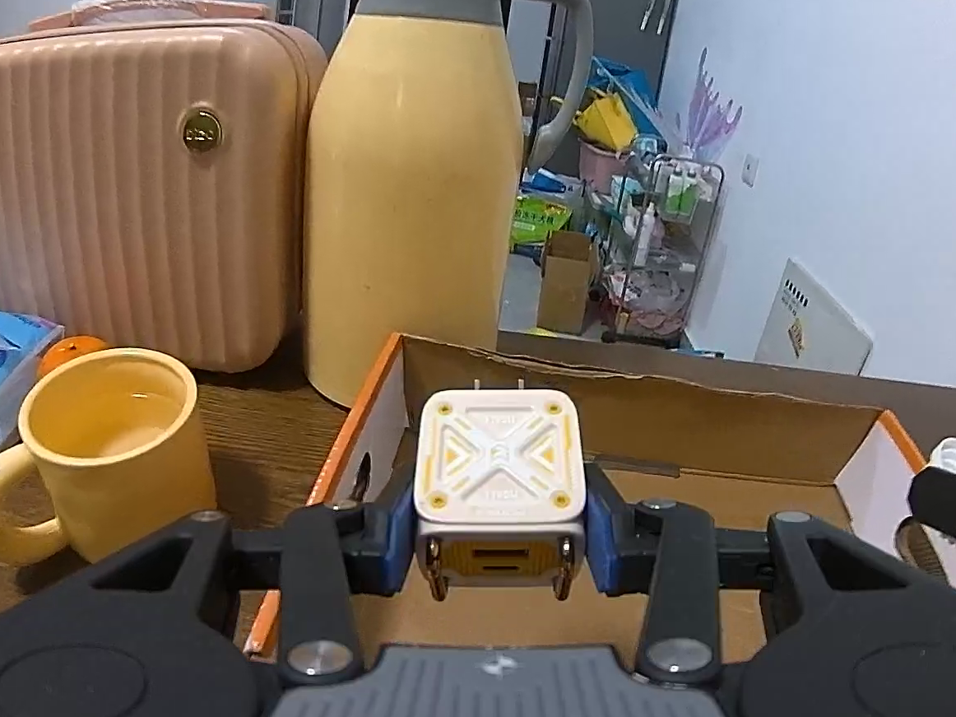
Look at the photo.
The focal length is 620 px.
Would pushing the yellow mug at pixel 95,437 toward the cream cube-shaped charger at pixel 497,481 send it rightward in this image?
Yes
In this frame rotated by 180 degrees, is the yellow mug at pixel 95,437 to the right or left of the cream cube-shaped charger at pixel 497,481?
Right
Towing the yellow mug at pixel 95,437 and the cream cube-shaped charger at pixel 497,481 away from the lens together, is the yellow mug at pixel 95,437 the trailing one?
No
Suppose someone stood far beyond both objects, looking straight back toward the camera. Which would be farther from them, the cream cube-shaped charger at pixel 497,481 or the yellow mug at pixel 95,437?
The cream cube-shaped charger
